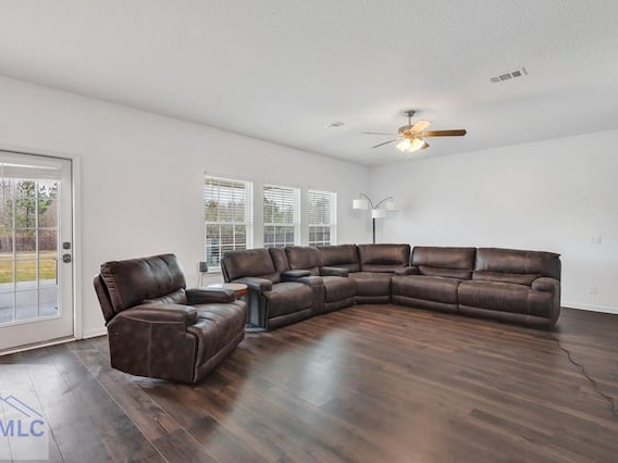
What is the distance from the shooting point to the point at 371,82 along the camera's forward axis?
344cm

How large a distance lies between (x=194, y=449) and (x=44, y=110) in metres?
3.73

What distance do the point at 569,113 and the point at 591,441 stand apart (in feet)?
13.4

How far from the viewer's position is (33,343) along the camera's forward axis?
11.4 feet

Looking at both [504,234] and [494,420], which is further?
[504,234]

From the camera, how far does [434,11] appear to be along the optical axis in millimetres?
2330

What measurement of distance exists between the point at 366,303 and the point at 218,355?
3276 mm

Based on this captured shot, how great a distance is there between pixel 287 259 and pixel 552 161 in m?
4.76

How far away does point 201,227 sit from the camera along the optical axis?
490 cm

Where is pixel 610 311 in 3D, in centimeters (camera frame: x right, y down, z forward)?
(464, 123, 526)

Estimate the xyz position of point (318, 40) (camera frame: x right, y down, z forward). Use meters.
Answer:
(0.07, -1.54, 2.68)

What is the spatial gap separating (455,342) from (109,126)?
4.80 meters

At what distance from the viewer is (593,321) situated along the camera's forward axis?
4.77 m

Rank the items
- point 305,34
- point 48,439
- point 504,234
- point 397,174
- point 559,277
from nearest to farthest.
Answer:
point 48,439, point 305,34, point 559,277, point 504,234, point 397,174

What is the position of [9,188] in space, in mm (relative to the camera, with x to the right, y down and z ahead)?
(-3100, -444, 3320)

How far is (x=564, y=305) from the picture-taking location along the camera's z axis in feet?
18.6

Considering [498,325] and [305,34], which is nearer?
[305,34]

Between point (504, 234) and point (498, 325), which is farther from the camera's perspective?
point (504, 234)

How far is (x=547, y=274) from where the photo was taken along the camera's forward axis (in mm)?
4949

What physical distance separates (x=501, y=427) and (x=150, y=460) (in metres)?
2.12

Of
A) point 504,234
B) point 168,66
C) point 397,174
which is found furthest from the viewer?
point 397,174

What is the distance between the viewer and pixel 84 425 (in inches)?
82.4

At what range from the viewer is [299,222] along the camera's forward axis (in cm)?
656
